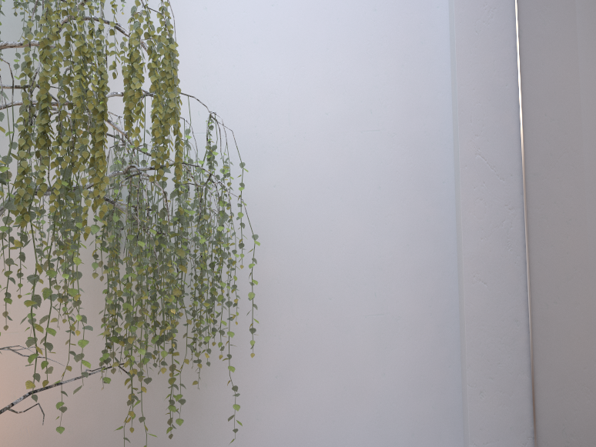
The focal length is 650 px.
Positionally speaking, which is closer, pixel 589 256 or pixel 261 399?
pixel 589 256

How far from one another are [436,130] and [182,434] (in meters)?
1.80

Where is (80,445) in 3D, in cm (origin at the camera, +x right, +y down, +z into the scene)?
(-90, 97, 303)

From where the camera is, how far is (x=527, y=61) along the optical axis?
2753 millimetres

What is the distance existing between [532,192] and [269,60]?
1415mm

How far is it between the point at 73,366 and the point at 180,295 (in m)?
0.59

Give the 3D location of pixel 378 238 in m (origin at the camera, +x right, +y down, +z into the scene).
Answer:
(0.37, 0.07, 3.04)

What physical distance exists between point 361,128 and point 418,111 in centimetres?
28

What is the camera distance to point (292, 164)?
3.15 m

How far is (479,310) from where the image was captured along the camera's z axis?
2746 millimetres

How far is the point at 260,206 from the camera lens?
3.13m

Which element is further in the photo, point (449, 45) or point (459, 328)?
point (449, 45)

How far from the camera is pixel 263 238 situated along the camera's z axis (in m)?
3.10

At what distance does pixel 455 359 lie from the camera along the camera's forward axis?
2902 millimetres

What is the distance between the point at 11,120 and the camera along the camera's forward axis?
333 centimetres

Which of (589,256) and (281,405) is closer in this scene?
(589,256)

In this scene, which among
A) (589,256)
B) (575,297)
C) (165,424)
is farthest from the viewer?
(165,424)

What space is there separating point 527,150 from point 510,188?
0.60ft

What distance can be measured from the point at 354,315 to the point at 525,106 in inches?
47.8

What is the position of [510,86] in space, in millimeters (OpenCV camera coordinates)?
(954, -639, 2907)

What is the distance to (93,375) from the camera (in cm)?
308

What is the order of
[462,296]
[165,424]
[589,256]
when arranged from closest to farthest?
[589,256], [462,296], [165,424]

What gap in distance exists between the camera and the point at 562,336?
87.0 inches
